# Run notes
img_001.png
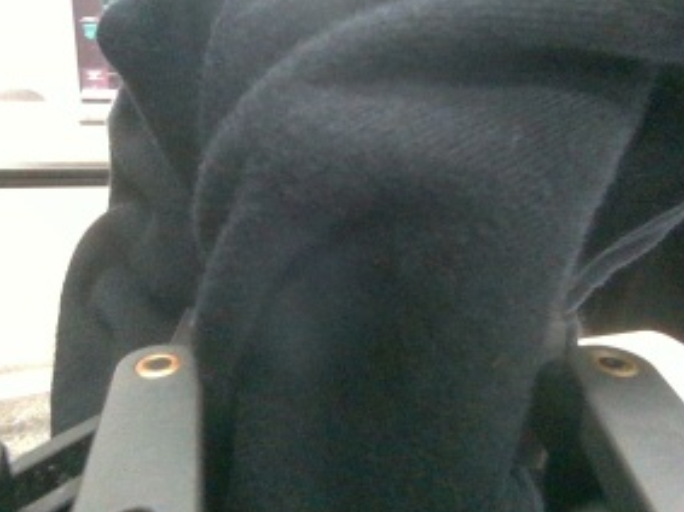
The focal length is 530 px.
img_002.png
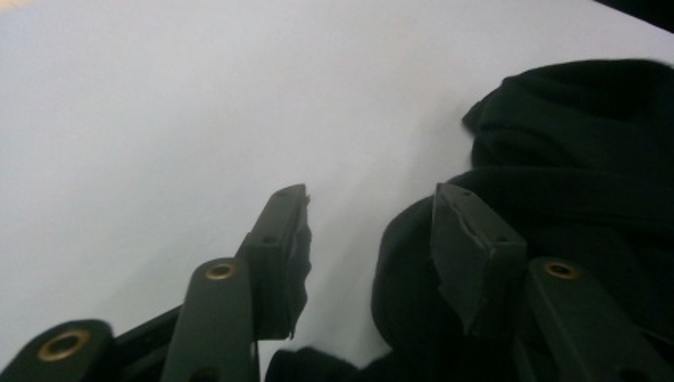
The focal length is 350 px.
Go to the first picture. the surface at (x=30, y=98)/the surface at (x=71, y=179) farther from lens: The surface at (x=30, y=98).
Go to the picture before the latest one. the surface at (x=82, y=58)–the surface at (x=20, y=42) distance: 25 cm.
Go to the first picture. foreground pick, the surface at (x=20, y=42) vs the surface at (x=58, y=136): The surface at (x=58, y=136).
